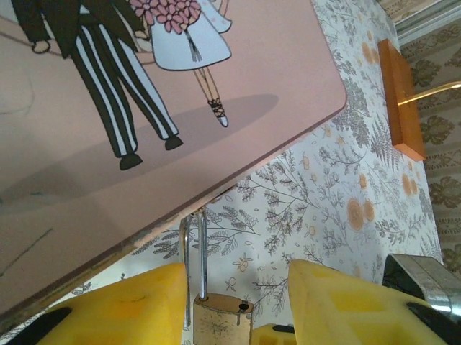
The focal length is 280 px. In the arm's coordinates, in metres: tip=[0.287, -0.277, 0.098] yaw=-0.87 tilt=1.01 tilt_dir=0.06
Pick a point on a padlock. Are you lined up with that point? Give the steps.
Padlock: at (223, 316)
Going straight down, the gripper lands at: (133, 269)
Error right in the picture ≈ 0.027 m
Error up in the picture ≈ -0.022 m
Picture right, in the arm's axes = (cos(yaw), sin(yaw)) = (cos(-0.87), sin(-0.87)) = (0.645, -0.764)
Picture up, in the arm's axes = (-sin(yaw), cos(yaw)) = (0.764, 0.645)
Move = error right × picture right + error up × picture up = 0.027 × (0.645, -0.764) + (-0.022) × (0.764, 0.645) = (0.001, -0.035) m
Target = tip + move = (0.287, -0.277) + (0.001, -0.035) = (0.288, -0.312) m
Length of the move = √(0.001² + (-0.035)²) = 0.035 m
Lined up (within 0.02 m)? 0.035 ≥ 0.02, so no
